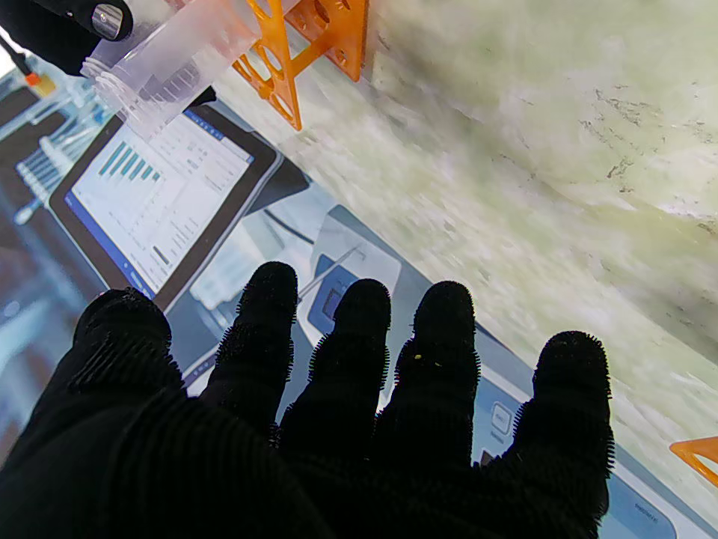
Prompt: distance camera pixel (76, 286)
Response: It's 26.1 inches away.

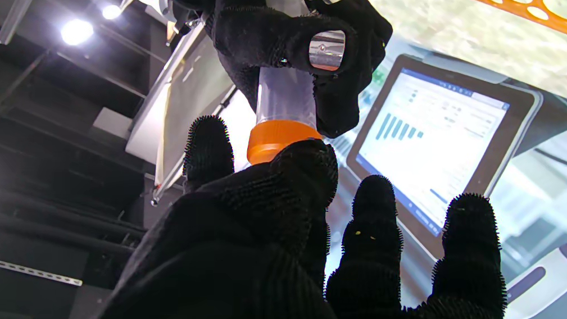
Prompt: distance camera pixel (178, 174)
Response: It's 61.2 inches away.

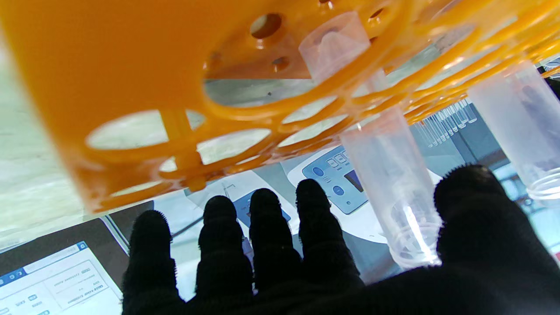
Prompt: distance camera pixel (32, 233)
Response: It's 10.5 inches away.

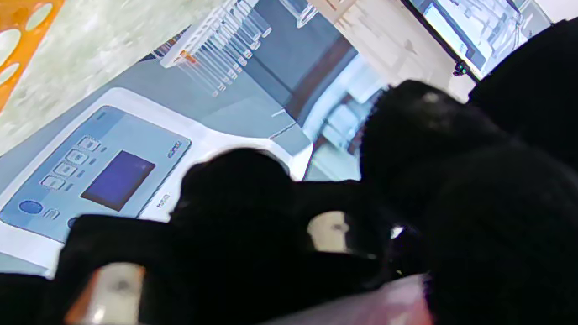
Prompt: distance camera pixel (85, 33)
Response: It's 16.2 inches away.

